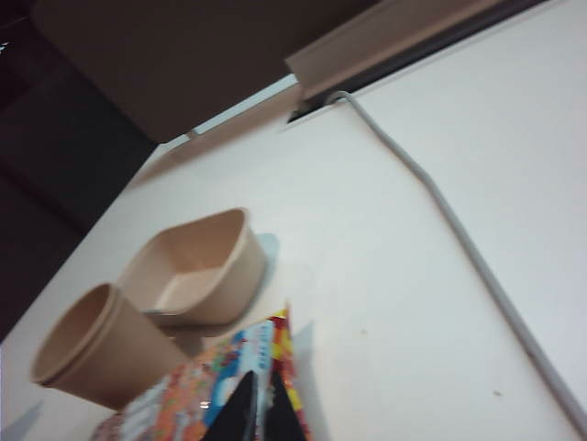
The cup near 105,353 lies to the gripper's left.
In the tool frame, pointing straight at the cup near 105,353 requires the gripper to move down.
